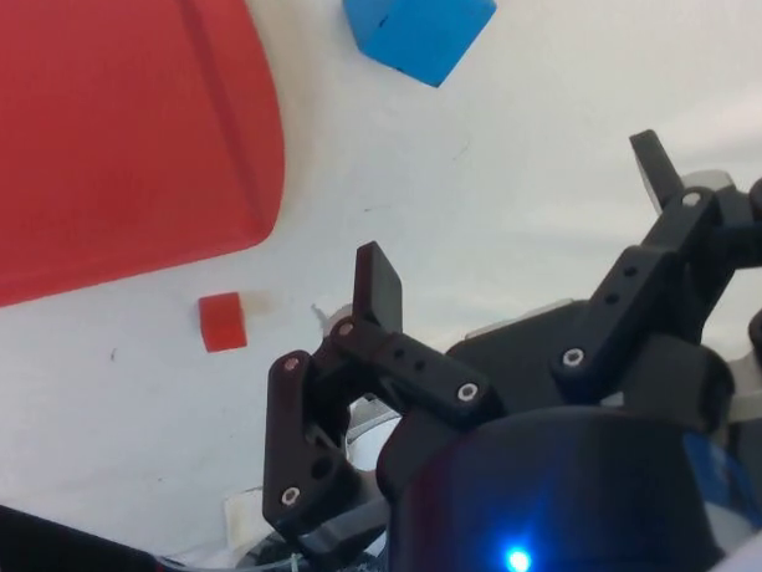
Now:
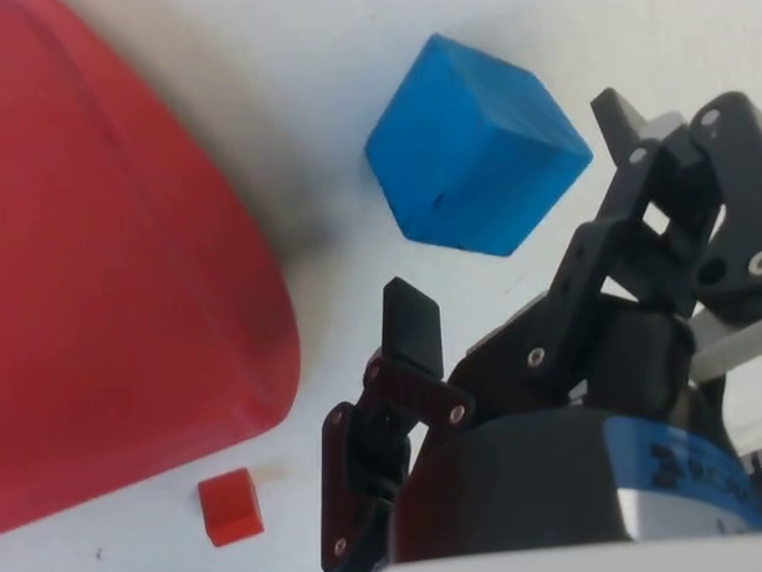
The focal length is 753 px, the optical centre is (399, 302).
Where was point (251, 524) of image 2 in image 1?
[238, 338]
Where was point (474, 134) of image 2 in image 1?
out of view
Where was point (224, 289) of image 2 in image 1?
[231, 86]
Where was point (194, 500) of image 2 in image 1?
[193, 316]
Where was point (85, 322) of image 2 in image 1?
[129, 113]
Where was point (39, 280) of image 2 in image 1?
[102, 67]
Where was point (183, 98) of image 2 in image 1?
out of view
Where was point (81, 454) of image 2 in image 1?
[112, 240]
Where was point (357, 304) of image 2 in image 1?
[334, 145]
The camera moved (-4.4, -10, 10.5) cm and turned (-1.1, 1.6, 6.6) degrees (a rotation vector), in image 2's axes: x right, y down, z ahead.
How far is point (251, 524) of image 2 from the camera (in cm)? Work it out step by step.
Same point in image 1: (238, 338)
Lens distortion: small
Corrected for the turn = (238, 338) rotated by (1.1, -1.6, -6.6) degrees = (221, 343)
Parallax in y = 343 - 524 = -181 px
Pixels from centre = 343 - 302 = 41 px
Depth = (focal length * move down - pixels from centre * move ahead) / parallax = (753 * (-10) - 41 * 10.5) / (-181) = (-7530 - 430.5) / (-181) = -7960.5 / (-181) = 44.0 cm
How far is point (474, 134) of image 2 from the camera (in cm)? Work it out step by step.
Same point in image 1: out of view, so can't triangulate
Estimated depth ~ 22.5 cm
